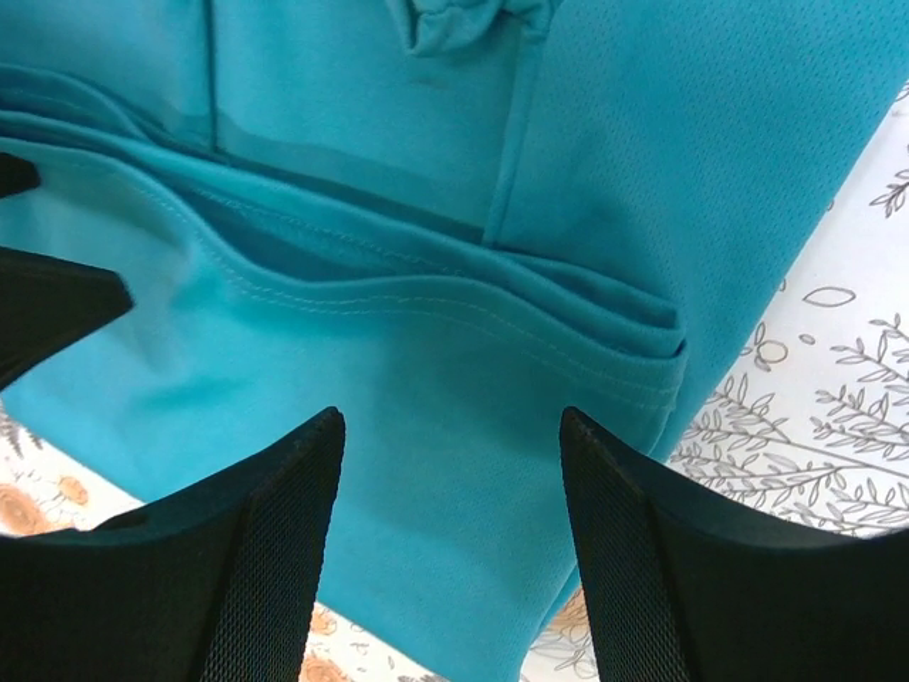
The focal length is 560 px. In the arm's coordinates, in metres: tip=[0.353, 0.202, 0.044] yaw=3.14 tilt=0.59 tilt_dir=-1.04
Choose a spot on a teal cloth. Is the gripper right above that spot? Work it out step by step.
Teal cloth: at (449, 220)
Going straight down, the gripper lands at: (468, 393)
Error right in the image ≈ -0.009 m
Error up in the image ≈ 0.048 m
Image right, in the arm's axes = (cos(yaw), sin(yaw)) = (cos(3.14), sin(3.14)) = (-1.000, 0.002)
Image up, in the arm's axes = (-sin(yaw), cos(yaw)) = (-0.002, -1.000)
Move = error right × image right + error up × image up = -0.009 × (-1.000, 0.002) + 0.048 × (-0.002, -1.000) = (0.009, -0.048) m
Goal = tip + move = (0.353, 0.202) + (0.009, -0.048) = (0.362, 0.154) m
Length of the move = √(0.009² + (-0.048)²) = 0.049 m
Lined up (within 0.02 m)? 0.049 ≥ 0.02, so no
